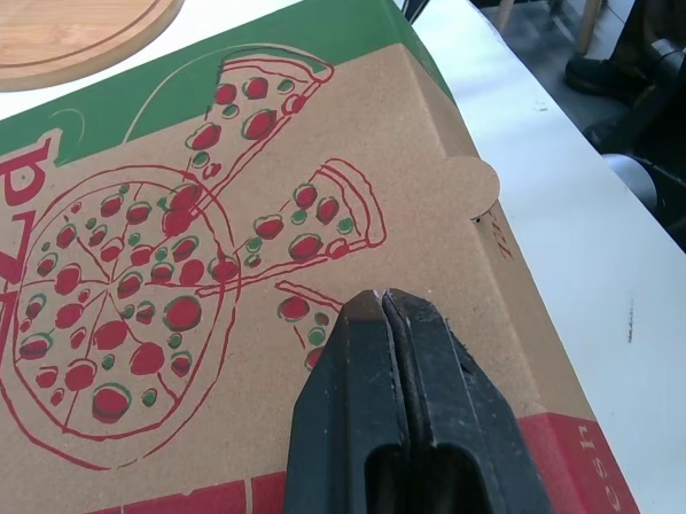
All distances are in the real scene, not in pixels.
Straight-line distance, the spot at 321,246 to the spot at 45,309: 0.088 m.
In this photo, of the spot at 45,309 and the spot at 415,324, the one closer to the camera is the spot at 415,324.
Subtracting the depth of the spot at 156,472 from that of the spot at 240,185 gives 0.037 m.
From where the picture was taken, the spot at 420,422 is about 0.060 m away.
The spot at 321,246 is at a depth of 0.120 m.
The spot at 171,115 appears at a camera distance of 0.164 m.
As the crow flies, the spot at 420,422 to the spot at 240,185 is 0.099 m.
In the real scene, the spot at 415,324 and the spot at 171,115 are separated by 0.129 m, point to point.
